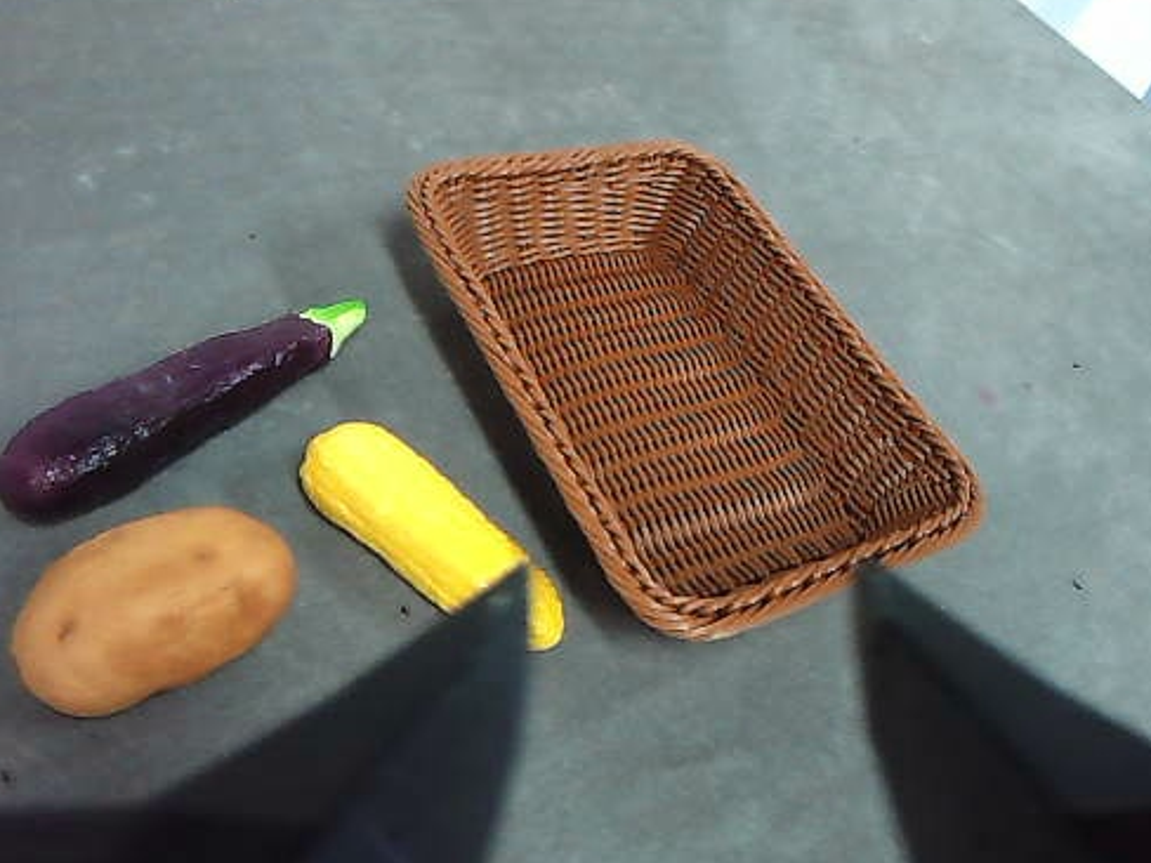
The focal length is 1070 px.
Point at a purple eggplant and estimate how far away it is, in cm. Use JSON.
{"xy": [161, 406], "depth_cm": 44.0}
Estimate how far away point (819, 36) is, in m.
0.918
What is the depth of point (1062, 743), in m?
0.086
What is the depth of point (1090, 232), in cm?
82.9
